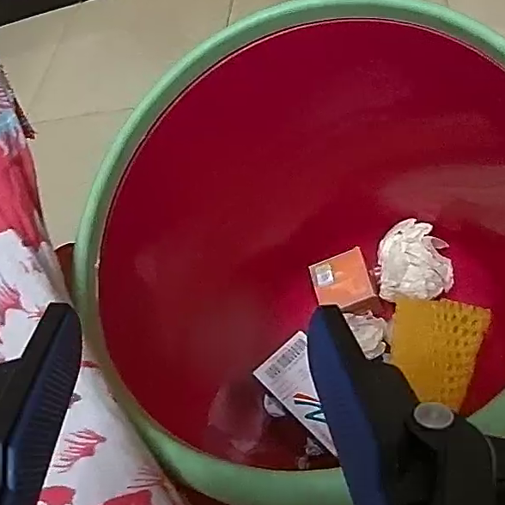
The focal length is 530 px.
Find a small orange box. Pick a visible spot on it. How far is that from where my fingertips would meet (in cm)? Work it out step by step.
Where the fingertips would meet: pixel (200, 327), depth: about 12.9 cm
Small orange box: pixel (342, 280), depth: about 39.8 cm
Ahead = object depth - fingertip depth = 39.8 - 12.9 = 26.9 cm
Right of the fingertips: about 11.3 cm
Down from the fingertips: about 4.1 cm
Straight-line distance = sqrt(ahead^2 + right^2 + down^2) = sqrt(26.9^2 + 11.3^2 + 4.1^2) = 29.5 cm
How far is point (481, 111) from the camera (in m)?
0.254
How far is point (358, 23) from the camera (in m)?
0.270
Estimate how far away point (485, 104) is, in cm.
24.7
